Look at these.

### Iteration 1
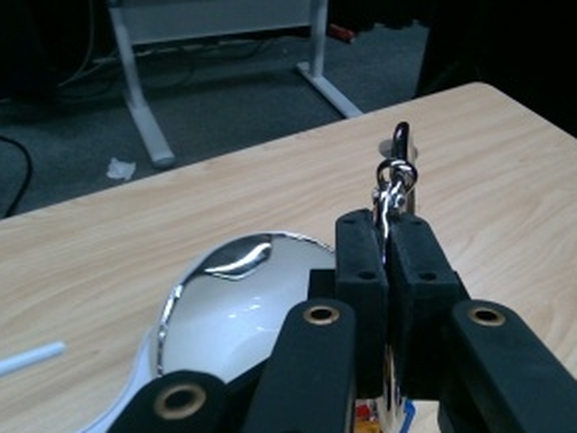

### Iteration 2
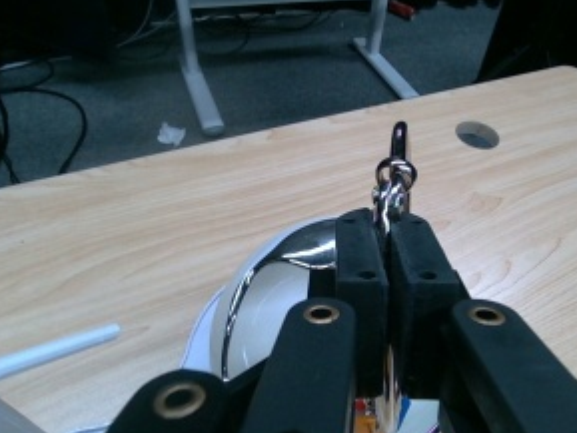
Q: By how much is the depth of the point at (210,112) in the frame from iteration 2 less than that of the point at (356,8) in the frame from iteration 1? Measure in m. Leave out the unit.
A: 0.83

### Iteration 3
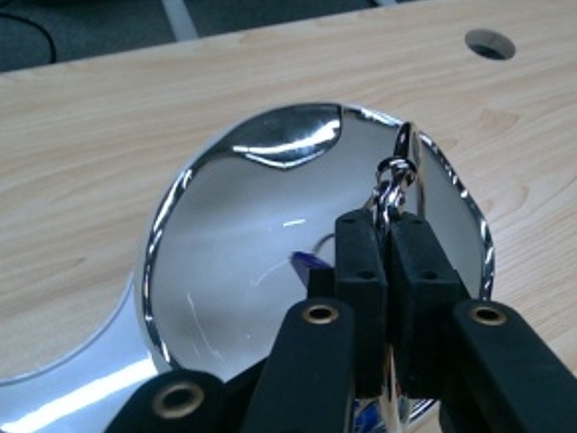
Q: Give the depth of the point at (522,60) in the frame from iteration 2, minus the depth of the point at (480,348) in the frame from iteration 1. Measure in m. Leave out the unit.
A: 1.27
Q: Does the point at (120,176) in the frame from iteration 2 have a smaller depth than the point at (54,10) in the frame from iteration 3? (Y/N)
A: Y.
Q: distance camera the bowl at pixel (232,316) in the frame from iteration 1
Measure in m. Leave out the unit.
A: 0.31
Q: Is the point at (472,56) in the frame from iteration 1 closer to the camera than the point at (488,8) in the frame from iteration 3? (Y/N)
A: N.
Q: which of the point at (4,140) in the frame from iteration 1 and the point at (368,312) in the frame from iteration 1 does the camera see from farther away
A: point at (4,140) in the frame from iteration 1
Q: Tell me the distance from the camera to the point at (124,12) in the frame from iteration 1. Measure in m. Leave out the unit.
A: 1.41
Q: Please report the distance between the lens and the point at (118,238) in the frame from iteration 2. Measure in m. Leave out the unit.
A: 0.36
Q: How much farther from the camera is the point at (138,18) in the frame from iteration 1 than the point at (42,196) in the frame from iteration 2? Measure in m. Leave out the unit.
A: 1.06
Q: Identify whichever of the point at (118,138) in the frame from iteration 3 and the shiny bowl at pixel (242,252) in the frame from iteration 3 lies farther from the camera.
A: point at (118,138) in the frame from iteration 3
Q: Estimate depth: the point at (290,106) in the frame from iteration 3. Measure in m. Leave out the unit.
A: 0.16
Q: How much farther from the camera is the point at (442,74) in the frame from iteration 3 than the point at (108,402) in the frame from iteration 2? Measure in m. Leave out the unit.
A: 0.08
